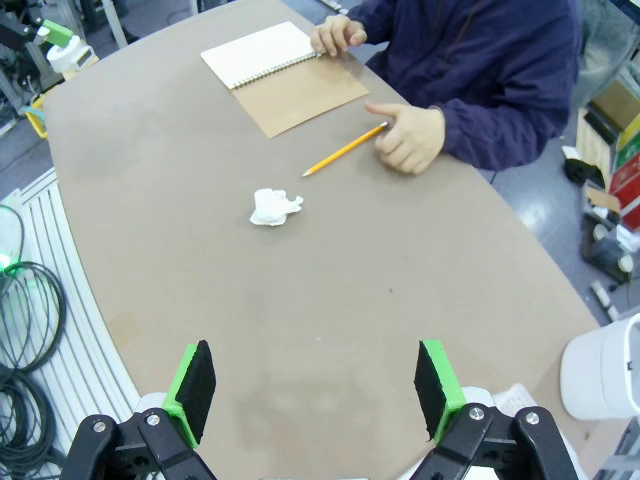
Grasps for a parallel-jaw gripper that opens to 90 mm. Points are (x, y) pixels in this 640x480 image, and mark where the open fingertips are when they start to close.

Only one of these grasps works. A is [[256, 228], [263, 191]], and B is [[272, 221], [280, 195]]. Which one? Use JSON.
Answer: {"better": "A", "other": "finger_hits_object"}

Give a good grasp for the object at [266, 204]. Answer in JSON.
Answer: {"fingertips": [[269, 230], [282, 186]]}

